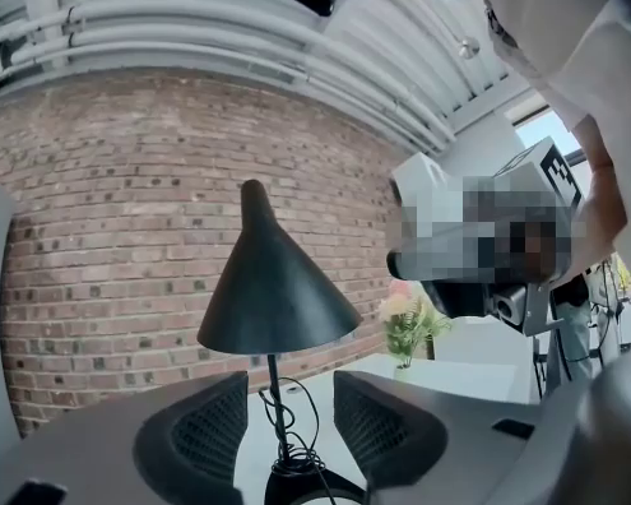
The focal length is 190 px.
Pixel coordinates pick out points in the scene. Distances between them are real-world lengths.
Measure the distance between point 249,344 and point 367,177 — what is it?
1.452 metres

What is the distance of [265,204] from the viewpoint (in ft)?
0.764

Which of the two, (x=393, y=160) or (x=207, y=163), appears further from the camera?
(x=393, y=160)

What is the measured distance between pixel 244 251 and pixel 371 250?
1.044 meters

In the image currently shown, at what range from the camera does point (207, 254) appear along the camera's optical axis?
61.6 centimetres

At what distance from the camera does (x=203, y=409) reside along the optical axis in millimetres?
45

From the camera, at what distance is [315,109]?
1.331 meters

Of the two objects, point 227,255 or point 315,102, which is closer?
point 227,255

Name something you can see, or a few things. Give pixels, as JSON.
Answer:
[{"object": "cable", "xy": [292, 432]}]

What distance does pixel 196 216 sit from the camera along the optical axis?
635 mm

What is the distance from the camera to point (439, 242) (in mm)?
118

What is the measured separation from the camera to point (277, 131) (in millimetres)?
1010

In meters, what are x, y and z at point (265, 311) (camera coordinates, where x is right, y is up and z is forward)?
(-0.034, -0.041, 0.124)

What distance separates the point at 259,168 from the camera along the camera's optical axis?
0.858 metres

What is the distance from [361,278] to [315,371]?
523 millimetres

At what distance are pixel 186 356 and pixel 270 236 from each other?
0.587 metres

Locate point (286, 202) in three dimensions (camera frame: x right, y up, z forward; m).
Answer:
(-0.132, 0.236, 0.883)
